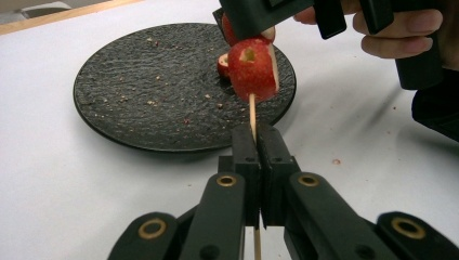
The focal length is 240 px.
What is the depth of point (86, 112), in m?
0.18
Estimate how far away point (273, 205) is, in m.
0.08
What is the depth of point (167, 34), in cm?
28.6
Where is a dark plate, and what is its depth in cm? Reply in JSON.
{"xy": [157, 102], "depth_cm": 21.4}
